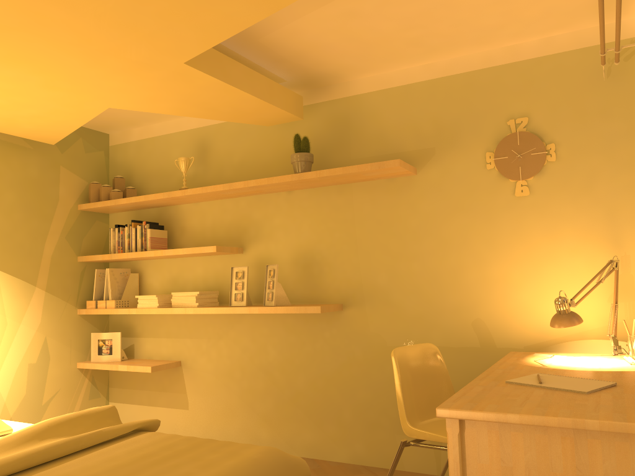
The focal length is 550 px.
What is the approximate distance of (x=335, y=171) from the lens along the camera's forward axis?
3207 mm

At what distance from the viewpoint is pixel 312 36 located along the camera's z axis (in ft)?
9.47

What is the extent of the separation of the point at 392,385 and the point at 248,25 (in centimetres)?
216

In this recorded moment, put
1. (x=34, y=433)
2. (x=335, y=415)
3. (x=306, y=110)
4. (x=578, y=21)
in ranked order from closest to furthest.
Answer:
1. (x=34, y=433)
2. (x=578, y=21)
3. (x=335, y=415)
4. (x=306, y=110)

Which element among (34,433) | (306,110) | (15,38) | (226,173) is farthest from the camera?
(226,173)

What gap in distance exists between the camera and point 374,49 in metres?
3.08

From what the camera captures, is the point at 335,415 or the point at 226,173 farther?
the point at 226,173

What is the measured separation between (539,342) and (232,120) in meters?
2.22

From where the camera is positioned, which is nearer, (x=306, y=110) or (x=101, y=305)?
(x=306, y=110)

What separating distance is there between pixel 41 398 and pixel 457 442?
3.28 metres

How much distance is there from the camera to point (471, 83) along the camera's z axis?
3.17 meters

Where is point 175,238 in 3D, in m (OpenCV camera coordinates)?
(-1.07, 0.01, 4.15)

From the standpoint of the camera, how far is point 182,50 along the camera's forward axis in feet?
8.00

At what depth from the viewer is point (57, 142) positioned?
162 inches

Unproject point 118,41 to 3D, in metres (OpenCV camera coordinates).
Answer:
(-0.85, -0.83, 2.33)

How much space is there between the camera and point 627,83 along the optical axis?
9.16ft

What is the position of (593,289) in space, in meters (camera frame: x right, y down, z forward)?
(1.29, 0.24, 2.58)

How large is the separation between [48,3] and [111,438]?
1813 mm

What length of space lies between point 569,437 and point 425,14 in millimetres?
2028

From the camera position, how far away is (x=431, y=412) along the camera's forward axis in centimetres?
269

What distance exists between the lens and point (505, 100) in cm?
307

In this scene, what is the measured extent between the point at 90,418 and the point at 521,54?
116 inches

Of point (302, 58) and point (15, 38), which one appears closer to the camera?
point (15, 38)
